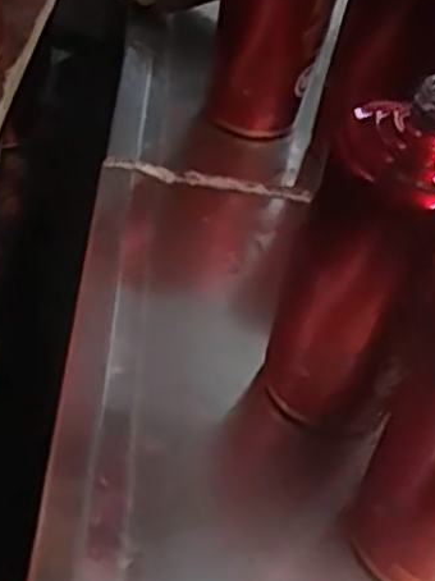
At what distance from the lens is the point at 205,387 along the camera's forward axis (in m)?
0.72

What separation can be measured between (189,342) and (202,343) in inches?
0.42

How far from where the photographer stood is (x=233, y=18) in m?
0.66

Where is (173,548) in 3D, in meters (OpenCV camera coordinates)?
(-0.022, 0.125, 0.415)

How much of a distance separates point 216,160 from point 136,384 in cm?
19.8

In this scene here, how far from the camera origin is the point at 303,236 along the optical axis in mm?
445

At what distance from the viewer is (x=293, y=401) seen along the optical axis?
47.7 cm

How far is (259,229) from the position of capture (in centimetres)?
65.7

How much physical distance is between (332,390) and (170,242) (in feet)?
0.77

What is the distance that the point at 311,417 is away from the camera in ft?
1.55

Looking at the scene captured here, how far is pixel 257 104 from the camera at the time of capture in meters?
0.66

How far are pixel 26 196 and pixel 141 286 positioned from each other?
196 mm

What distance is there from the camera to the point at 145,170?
2.024 feet

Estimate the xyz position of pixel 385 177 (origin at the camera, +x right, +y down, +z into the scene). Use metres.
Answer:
(0.076, -0.052, 0.394)

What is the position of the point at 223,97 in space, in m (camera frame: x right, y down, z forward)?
(0.004, -0.152, 0.666)

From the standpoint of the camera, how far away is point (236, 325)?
0.70 metres

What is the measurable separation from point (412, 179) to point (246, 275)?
0.974 ft
